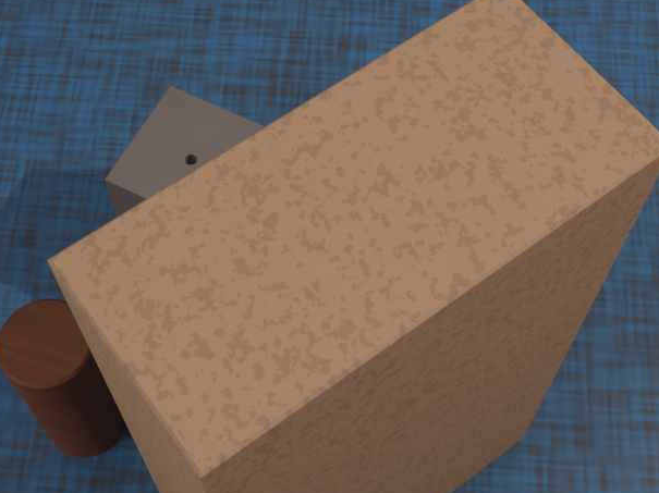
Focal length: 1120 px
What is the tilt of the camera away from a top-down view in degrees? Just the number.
27
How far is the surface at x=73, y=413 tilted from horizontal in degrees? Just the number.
90
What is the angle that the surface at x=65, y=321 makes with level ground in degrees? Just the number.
0
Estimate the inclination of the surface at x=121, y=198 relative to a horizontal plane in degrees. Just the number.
90
